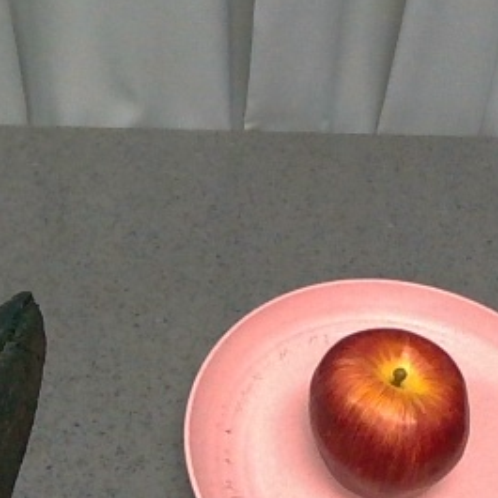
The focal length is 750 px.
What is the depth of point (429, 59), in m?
0.67
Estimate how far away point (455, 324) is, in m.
0.48
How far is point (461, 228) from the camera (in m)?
0.60
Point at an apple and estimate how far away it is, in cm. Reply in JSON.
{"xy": [388, 403], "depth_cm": 35.4}
